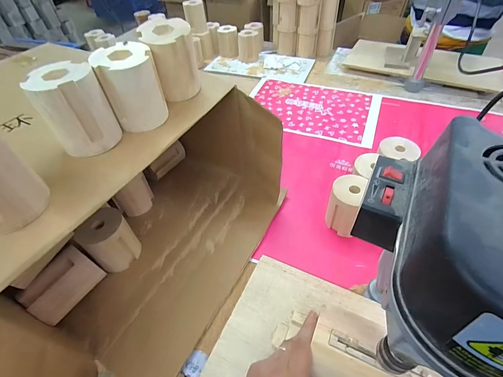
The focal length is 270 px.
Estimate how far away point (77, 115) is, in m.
0.327
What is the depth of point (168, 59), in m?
0.401
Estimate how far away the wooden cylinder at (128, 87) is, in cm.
39.6
